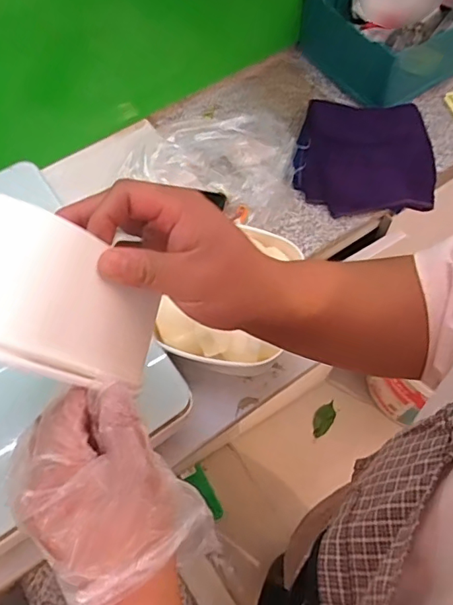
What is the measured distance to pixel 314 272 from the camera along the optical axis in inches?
12.72

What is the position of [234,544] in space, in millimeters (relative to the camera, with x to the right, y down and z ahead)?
(21, 619, 1314)

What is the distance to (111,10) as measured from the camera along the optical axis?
1045 mm

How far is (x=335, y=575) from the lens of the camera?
29.3cm

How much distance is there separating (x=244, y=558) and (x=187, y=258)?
122.9 centimetres

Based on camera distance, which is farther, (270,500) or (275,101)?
(270,500)

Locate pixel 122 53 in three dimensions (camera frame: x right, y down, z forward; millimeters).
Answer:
(-244, -582, 1170)

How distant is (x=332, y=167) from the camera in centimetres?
69.9

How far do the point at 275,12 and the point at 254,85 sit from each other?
0.30 meters

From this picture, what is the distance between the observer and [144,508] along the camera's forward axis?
251 mm

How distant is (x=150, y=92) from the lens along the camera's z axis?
1.31 meters

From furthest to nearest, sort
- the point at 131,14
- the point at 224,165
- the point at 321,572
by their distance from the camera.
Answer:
the point at 131,14 → the point at 224,165 → the point at 321,572

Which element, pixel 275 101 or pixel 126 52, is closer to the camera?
pixel 275 101

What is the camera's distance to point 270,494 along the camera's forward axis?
1376 mm

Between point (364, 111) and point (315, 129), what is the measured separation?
84 millimetres

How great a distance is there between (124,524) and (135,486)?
18 millimetres

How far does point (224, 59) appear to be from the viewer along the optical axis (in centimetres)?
121.1

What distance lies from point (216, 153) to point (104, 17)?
1.875ft

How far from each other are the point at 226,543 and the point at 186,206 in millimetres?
1234

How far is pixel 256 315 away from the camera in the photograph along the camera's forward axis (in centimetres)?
30.0

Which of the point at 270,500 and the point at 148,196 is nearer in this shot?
the point at 148,196

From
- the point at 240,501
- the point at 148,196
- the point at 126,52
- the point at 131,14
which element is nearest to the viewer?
the point at 148,196

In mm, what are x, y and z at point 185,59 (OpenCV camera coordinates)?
(-97, -581, 1198)
